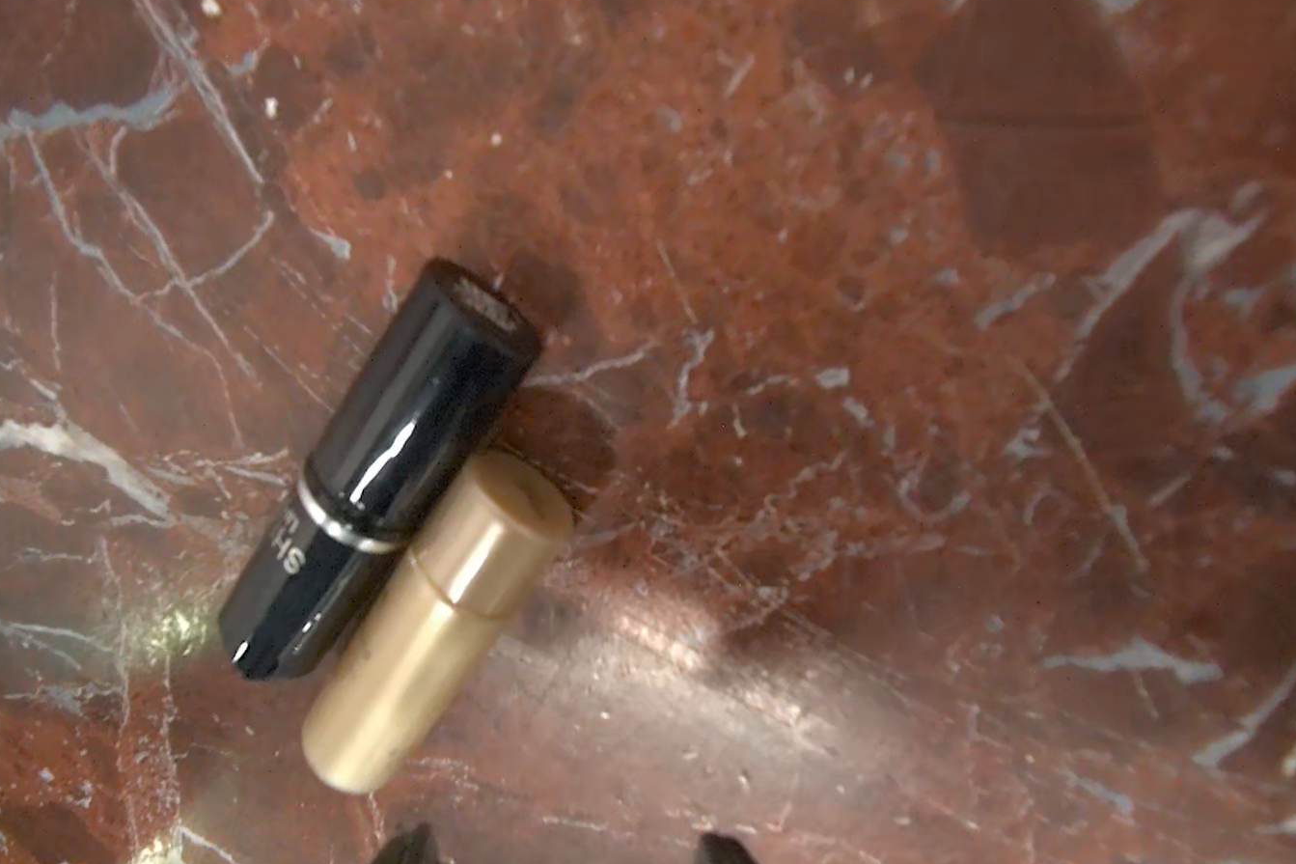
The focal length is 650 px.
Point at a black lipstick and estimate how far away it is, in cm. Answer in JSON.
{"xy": [454, 352], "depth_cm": 8.9}
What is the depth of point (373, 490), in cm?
9.8
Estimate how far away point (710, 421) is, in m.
0.101
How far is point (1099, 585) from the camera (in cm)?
9.5
